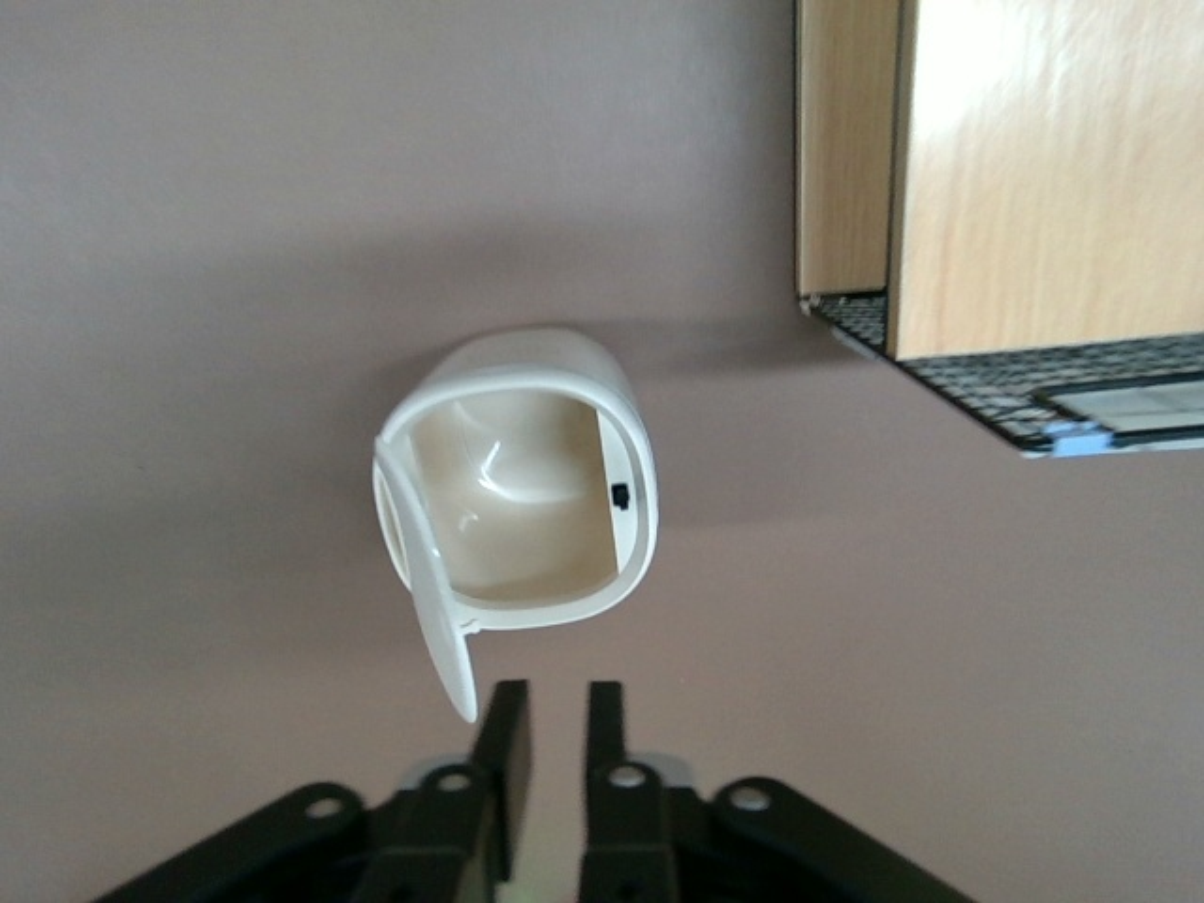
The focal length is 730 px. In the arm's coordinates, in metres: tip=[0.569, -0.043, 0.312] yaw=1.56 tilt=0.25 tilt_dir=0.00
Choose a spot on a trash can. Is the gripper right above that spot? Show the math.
Trash can: at (535, 379)
Going straight down, the gripper lands at: (592, 348)
Error right in the picture ≈ -0.022 m
Error up in the picture ≈ 0.019 m, after correcting for the viewing angle (in raw pixels, the point is below the landing spot)
Picture right, in the arm's axes = (cos(yaw), sin(yaw)) = (cos(1.56), sin(1.56)) = (0.011, 1.000)
Picture up, in the arm's axes = (-sin(yaw), cos(yaw)) = (-1.000, 0.011)
Move = error right × picture right + error up × picture up = -0.022 × (0.011, 1.000) + 0.019 × (-1.000, 0.011) = (-0.019, -0.022) m
New position = tip + move = (0.569, -0.043) + (-0.019, -0.022) = (0.550, -0.065) m
Length of the move = √((-0.019)² + (-0.022)²) = 0.029 m
Lined up (within 0.02 m)? 0.029 ≥ 0.02, so no
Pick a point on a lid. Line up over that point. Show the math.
Lid: at (429, 610)
Going straight down, the gripper lands at: (592, 348)
Error right in the picture ≈ -0.073 m
Error up in the picture ≈ -0.079 m
Picture right, in the arm's axes = (cos(yaw), sin(yaw)) = (cos(1.56), sin(1.56)) = (0.011, 1.000)
Picture up, in the arm's axes = (-sin(yaw), cos(yaw)) = (-1.000, 0.011)
Move = error right × picture right + error up × picture up = -0.073 × (0.011, 1.000) + (-0.079) × (-1.000, 0.011) = (0.078, -0.074) m
New position = tip + move = (0.569, -0.043) + (0.078, -0.074) = (0.647, -0.117) m
Length of the move = √(0.078² + (-0.074)²) = 0.108 m
Lined up already (within 0.02 m)? 0.108 ≥ 0.02, so no
